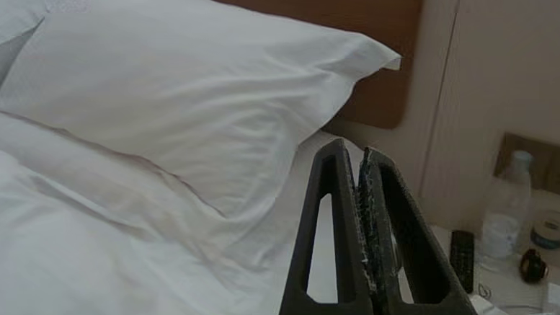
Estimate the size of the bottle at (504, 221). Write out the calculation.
Physical size ≈ 22.3 cm
Edge pixels: (494, 270), (520, 151)
Size in pixels = sqrt((520 - 494)^2 + (270 - 151)^2) = 122 px
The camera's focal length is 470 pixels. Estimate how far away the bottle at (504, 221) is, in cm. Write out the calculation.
Distance = focal length * physical size / size in pixels = 470 * 22.3 / 122 = 85.9 cm
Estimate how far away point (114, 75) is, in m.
0.856
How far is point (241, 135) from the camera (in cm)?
74.0
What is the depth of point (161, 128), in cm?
78.7
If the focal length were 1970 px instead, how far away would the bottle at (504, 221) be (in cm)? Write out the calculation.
Distance = focal length * physical size / size in pixels = 1970 * 22.3 / 122 = 360.1 cm
